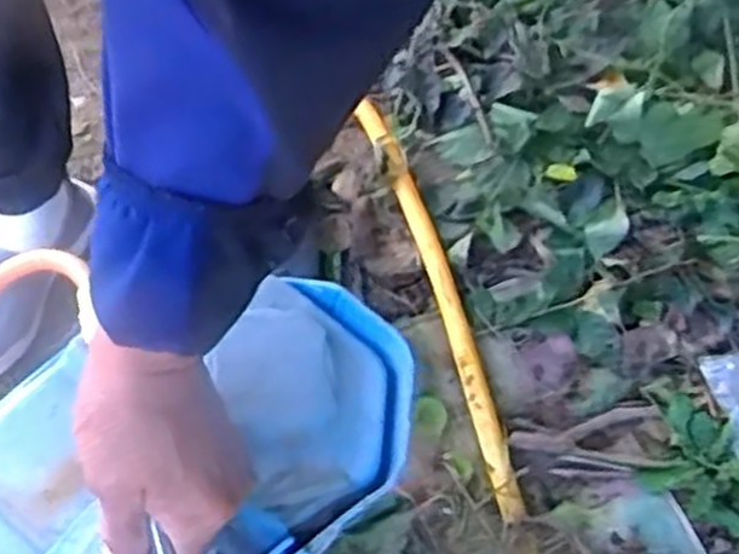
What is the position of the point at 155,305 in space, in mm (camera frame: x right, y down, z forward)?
(-85, 11, 350)

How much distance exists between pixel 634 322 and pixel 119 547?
76.6 cm

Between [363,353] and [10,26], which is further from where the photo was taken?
[10,26]

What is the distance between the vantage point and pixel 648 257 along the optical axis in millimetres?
1066

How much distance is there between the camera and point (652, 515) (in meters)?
0.962

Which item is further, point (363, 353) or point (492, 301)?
point (492, 301)

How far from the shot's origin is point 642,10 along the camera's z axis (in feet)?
3.938

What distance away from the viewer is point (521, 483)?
0.977 m

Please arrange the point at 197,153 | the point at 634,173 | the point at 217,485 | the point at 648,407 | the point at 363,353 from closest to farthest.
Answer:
the point at 197,153, the point at 217,485, the point at 363,353, the point at 648,407, the point at 634,173

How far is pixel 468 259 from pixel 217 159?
76.9cm

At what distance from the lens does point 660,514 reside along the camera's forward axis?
3.160ft

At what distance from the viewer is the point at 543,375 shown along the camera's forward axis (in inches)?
40.18

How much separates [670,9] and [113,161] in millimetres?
1012

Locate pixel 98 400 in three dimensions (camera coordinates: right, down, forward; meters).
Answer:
(-0.119, 0.054, 0.383)

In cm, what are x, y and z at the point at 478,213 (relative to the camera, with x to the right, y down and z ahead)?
(12.7, -7.5, 110.6)

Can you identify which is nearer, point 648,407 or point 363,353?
point 363,353

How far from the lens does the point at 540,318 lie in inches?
41.30

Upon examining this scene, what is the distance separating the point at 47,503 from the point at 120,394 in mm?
128

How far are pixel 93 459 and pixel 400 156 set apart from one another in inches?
30.89

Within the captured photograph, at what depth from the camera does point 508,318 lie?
41.06 inches

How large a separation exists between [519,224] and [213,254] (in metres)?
0.790

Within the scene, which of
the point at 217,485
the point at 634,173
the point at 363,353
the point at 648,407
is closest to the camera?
the point at 217,485

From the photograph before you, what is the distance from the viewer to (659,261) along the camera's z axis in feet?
3.473
